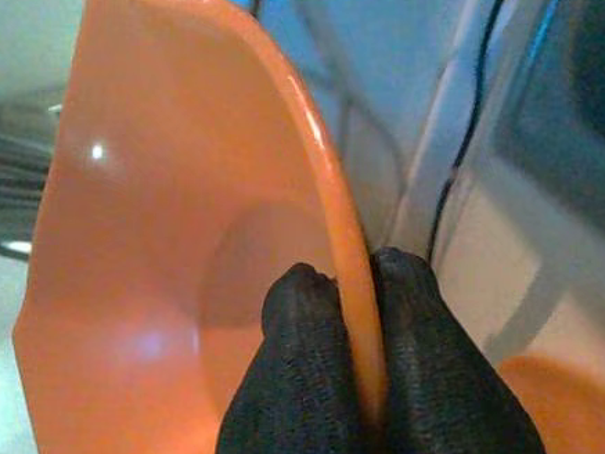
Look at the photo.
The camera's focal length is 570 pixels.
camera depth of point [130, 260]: 21 cm.
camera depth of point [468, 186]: 43 cm.
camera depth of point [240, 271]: 18 cm.
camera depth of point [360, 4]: 44 cm.
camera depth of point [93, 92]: 17 cm.
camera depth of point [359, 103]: 46 cm.
